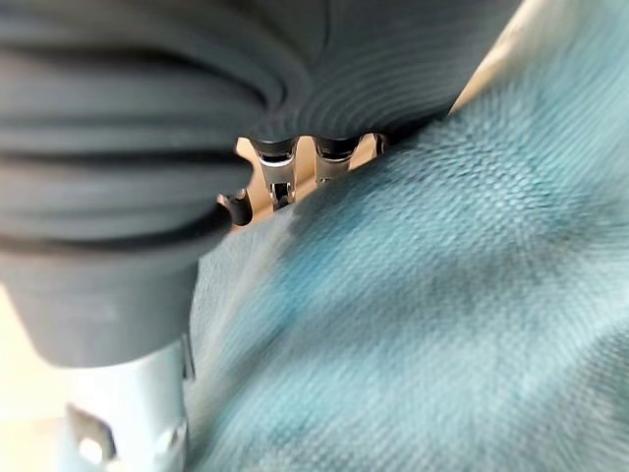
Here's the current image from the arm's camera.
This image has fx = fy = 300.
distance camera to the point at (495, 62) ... 0.117 metres
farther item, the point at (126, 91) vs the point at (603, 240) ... the point at (603, 240)
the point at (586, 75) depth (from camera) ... 0.101 metres
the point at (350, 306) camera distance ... 0.104 metres
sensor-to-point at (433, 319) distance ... 0.094 metres
